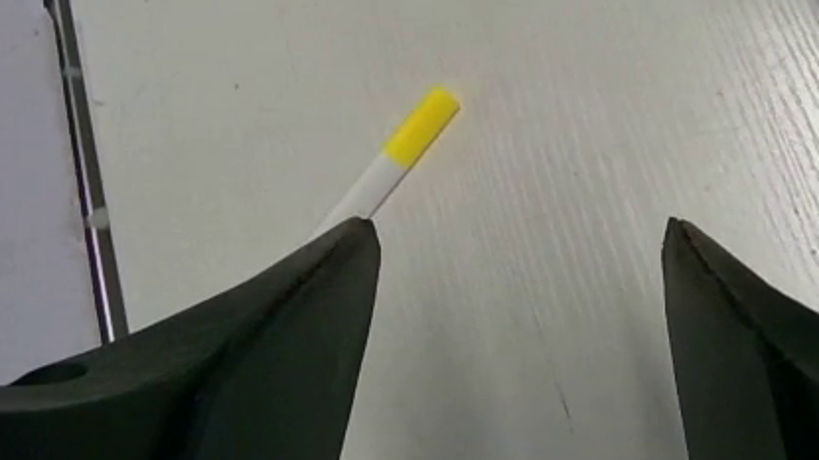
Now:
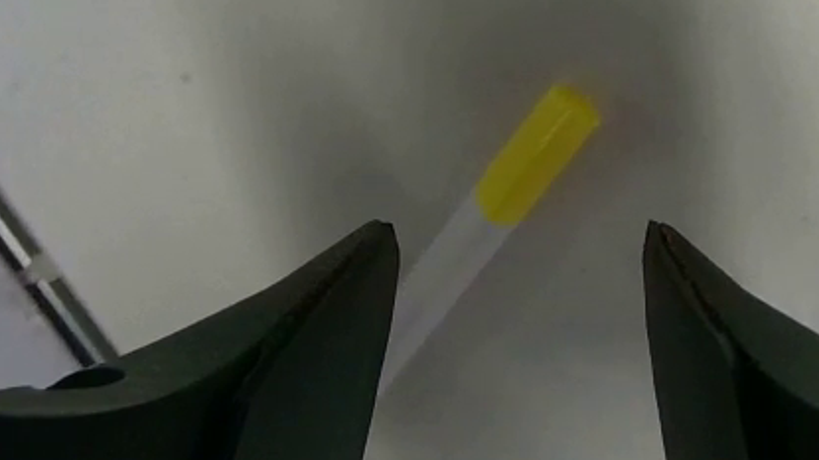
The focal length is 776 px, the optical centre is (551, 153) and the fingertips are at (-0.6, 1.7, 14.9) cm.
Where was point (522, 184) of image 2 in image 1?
[411, 139]
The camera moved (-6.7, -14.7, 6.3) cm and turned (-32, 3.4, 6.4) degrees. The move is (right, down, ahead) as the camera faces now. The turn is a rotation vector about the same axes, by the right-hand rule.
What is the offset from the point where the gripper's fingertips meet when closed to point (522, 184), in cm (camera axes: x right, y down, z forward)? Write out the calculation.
Same point in image 1: (411, 139)
Lens distortion: small
Corrected for the turn = (411, 139) rotated by (32, -3.4, -6.4) degrees = (302, -330)
Disparity in y = -330 − 184 = -514 px
Pixels from centre = -330 − 153 = -483 px
Depth = (focal length × move down − pixels from centre × move ahead) / disparity = (776 × (-14.7) − (-483) × 6.3) / (-514) = (-11407.2 − (-3042.9)) / (-514) = -8364.3 / (-514) = 16.3 cm
Right of the camera = (x − centre x) × depth / focal length = (522 − 551) × 16.3 / 776 = -0.6 cm
Down from the camera = (y − centre y) × depth / focal length = (184 − 153) × 16.3 / 776 = 0.7 cm
From the fingertips = (right, down, depth) − fingertips = (-0.6, 0.7, 16.3) − (-0.6, 1.7, 14.9) = (0.0, -1.0, 1.4) cm
Between the fingers? no
